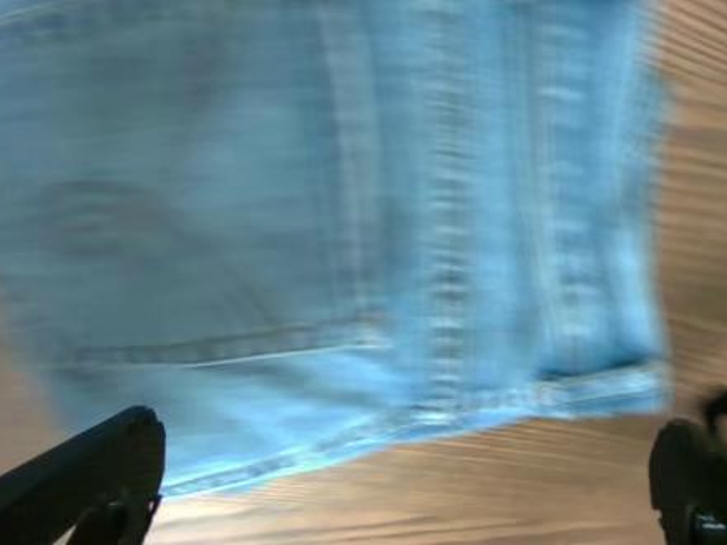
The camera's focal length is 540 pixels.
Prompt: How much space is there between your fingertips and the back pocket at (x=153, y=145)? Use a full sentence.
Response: Right now, the back pocket at (x=153, y=145) is 7.0 inches from the gripper tips.

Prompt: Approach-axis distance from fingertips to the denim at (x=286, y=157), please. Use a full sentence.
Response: The axial distance from the jaws to the denim at (x=286, y=157) is 6.1 inches.

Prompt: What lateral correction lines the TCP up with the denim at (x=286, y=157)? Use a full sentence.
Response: The lateral shift required before the jaws line up with the denim at (x=286, y=157) is 2.1 inches to the left.

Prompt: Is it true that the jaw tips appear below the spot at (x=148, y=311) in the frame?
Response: Yes.

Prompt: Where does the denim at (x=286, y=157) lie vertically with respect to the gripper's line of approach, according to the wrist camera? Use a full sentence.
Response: Measured in the wrist cam image, the denim at (x=286, y=157)'s vertical distance from the end effector's aim line is 0.2 inches up.

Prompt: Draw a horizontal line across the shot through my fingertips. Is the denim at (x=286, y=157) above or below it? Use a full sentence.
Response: In the shot, the denim at (x=286, y=157) is above the fingertips.

